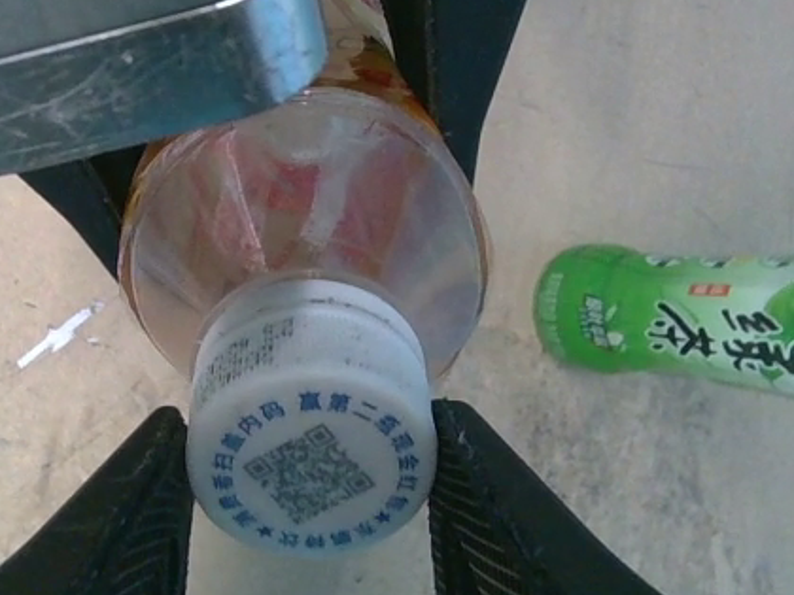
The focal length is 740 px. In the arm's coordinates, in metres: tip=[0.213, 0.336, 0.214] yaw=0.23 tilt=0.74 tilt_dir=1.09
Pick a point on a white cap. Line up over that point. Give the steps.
White cap: at (310, 450)
Going straight down, the gripper lands at: (310, 442)
Offset right in the picture ≈ -0.006 m
Offset up in the picture ≈ 0.002 m
Picture right, in the arm's axes = (cos(yaw), sin(yaw)) = (cos(0.23), sin(0.23)) = (0.974, 0.228)
Picture up, in the arm's axes = (-sin(yaw), cos(yaw)) = (-0.228, 0.974)
Move = offset right * picture right + offset up * picture up = -0.006 * (0.974, 0.228) + 0.002 * (-0.228, 0.974) = (-0.006, 0.001) m
Goal = tip + move = (0.213, 0.336) + (-0.006, 0.001) = (0.207, 0.337) m
Distance to move = sqrt((-0.006)^2 + 0.001^2) = 0.006 m
Lined up to begin with (within 0.02 m)? 0.006 < 0.02, so yes
